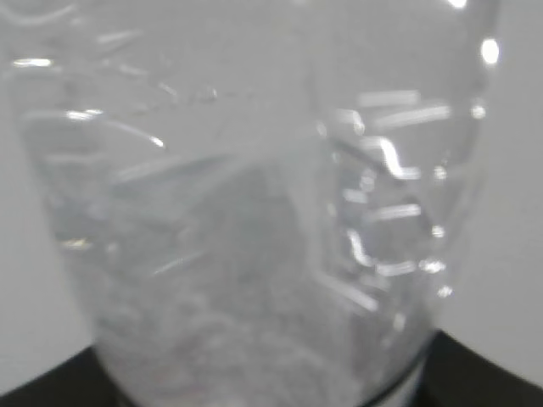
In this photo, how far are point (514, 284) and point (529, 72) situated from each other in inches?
5.03

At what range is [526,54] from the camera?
25.7cm

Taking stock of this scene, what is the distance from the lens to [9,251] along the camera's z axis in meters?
0.339

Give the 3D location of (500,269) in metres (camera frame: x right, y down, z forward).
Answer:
(0.126, 0.045, 0.234)

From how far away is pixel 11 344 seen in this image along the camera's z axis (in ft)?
1.064

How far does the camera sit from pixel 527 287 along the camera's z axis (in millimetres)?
227

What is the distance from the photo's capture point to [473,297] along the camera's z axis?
0.241 m

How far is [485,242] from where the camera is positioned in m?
0.240

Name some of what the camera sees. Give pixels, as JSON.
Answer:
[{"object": "ribbed bottle", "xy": [254, 213]}]

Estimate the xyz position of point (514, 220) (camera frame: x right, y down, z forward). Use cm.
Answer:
(13.6, 1.8, 23.7)

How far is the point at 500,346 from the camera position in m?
0.225

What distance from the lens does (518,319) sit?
0.736ft

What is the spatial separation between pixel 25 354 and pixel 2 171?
5.79 inches

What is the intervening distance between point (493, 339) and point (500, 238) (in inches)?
2.17
